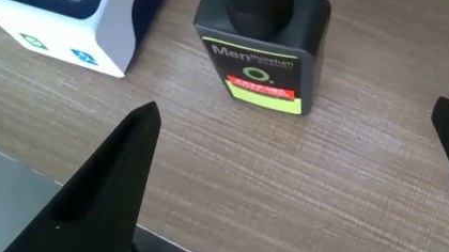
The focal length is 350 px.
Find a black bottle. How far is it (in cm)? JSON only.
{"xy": [262, 17], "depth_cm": 15.2}
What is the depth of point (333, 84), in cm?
27.2
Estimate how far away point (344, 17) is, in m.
0.284
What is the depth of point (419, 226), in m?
0.242
